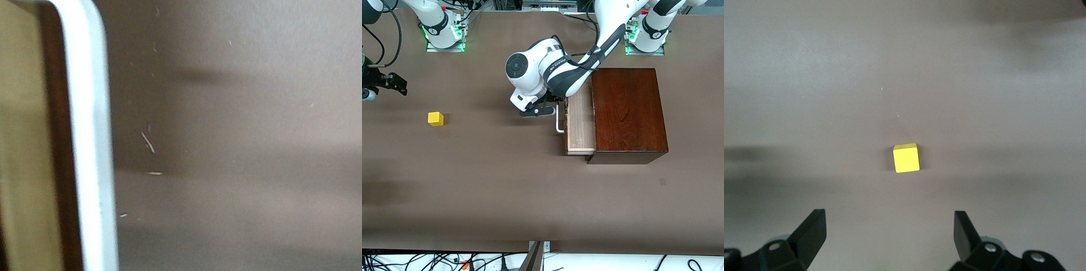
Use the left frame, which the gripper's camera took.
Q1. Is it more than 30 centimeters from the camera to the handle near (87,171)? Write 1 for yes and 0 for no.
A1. 0

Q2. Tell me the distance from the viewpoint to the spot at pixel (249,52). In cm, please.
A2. The depth is 26.9 centimeters.

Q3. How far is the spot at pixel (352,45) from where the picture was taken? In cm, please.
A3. Somewhere near 24.5 centimeters.

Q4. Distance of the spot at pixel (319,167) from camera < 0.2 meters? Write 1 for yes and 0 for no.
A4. 0

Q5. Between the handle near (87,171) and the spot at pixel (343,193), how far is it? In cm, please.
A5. 18.8 centimeters or so.

